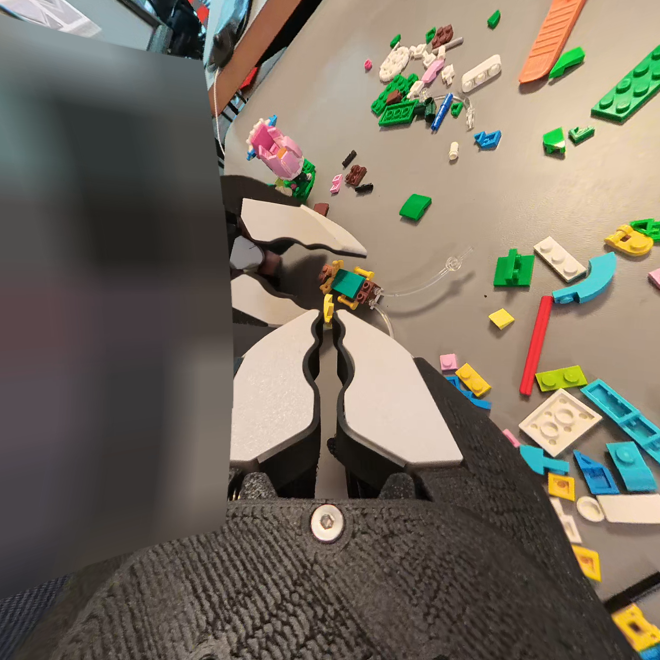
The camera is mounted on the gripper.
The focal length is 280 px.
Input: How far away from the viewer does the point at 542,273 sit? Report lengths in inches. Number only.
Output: 5.4
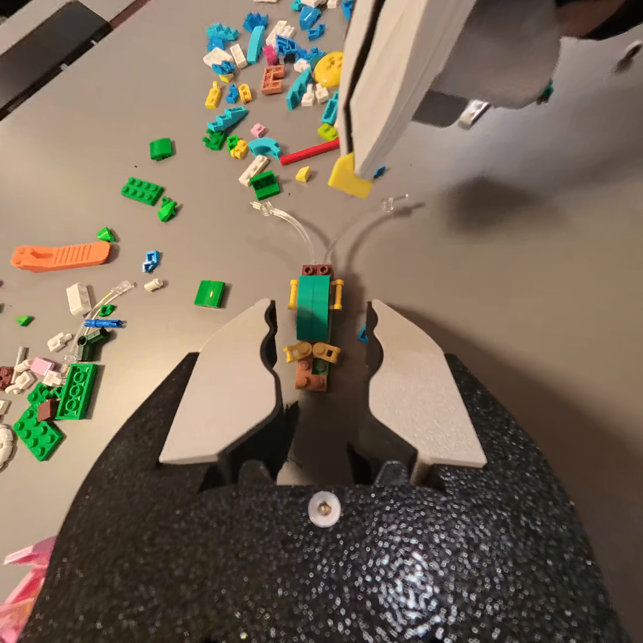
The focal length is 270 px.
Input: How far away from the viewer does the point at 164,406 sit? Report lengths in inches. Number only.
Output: 2.9
